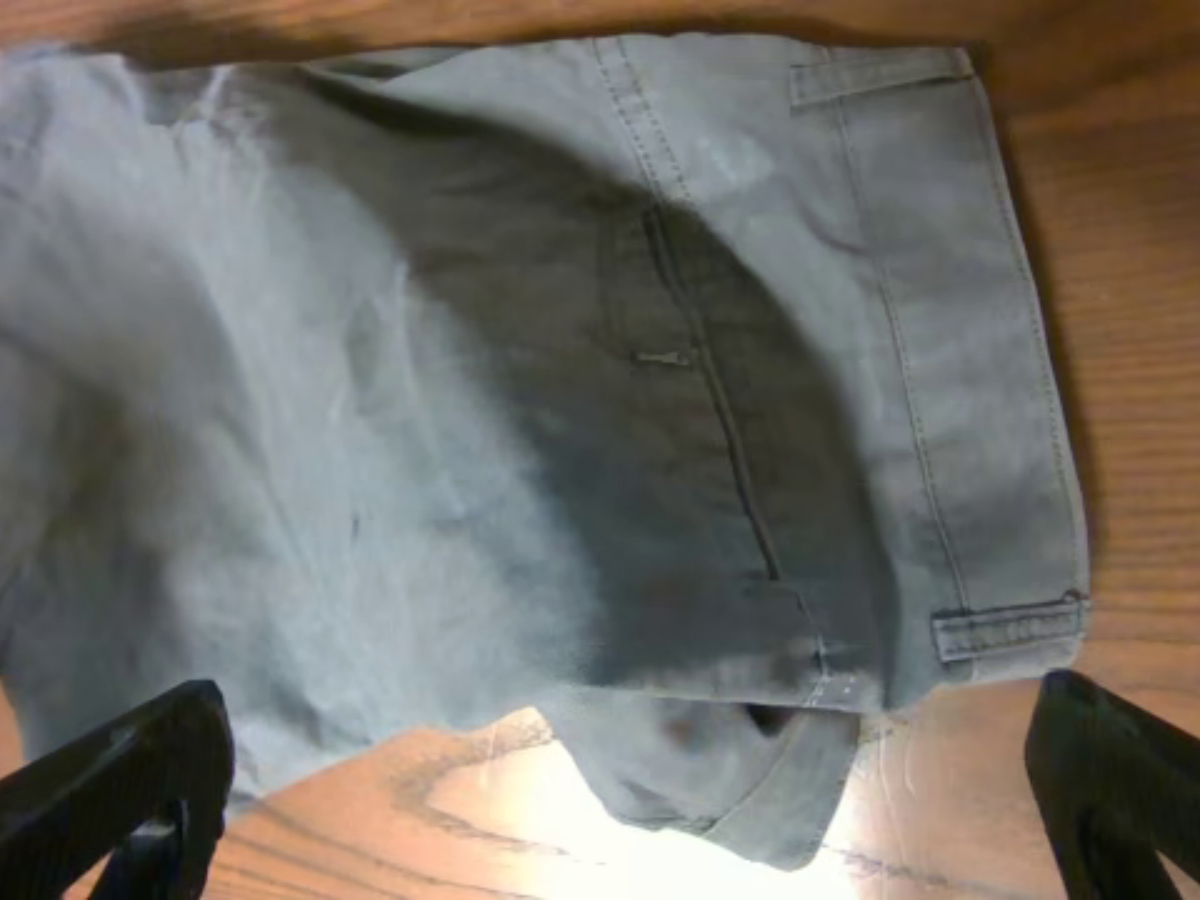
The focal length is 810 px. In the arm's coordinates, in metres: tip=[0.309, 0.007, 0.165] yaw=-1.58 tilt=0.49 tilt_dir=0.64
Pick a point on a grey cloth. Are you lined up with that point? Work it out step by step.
Grey cloth: at (438, 388)
Spot straight below the gripper: (746, 591)
Error right in the picture ≈ -0.067 m
Error up in the picture ≈ 0.044 m
Picture right, in the arm's axes = (cos(yaw), sin(yaw)) = (cos(-1.58), sin(-1.58)) = (-0.009, -1.000)
Picture up, in the arm's axes = (-sin(yaw), cos(yaw)) = (1.000, -0.009)
Move = error right · picture right + error up · picture up = -0.067 · (-0.009, -1.000) + 0.044 · (1.000, -0.009) = (0.045, 0.067) m
Goal = tip + move = (0.309, 0.007) + (0.045, 0.067) = (0.354, 0.074) m
Distance to move = √(0.045² + 0.067²) = 0.081 m
Lined up (within 0.02 m)? 0.081 ≥ 0.02, so no
